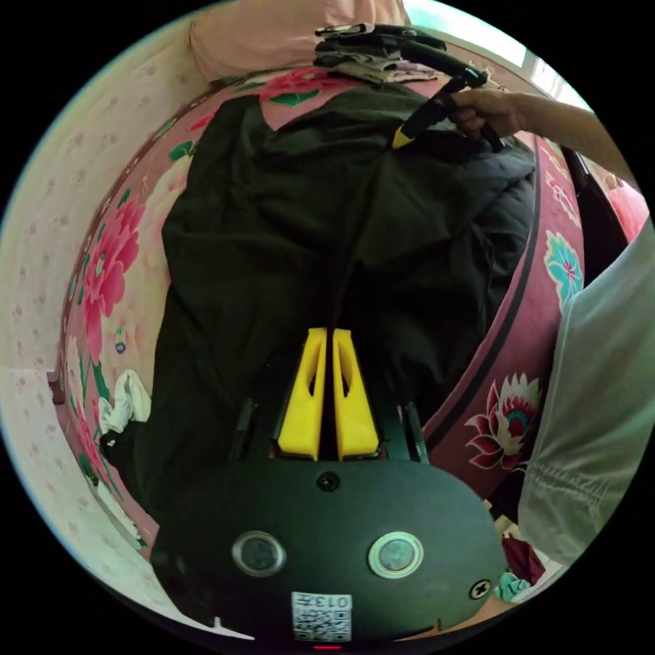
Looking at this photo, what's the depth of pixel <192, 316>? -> 7 inches
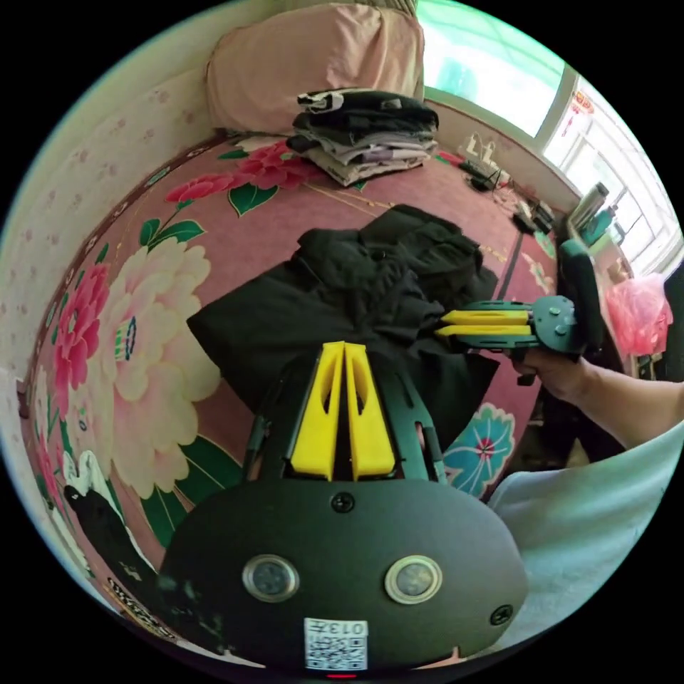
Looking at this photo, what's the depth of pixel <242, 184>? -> 18 inches
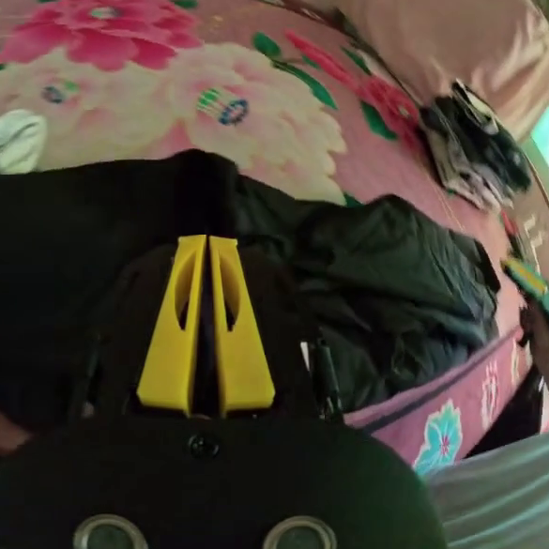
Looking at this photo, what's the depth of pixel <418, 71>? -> 35 inches
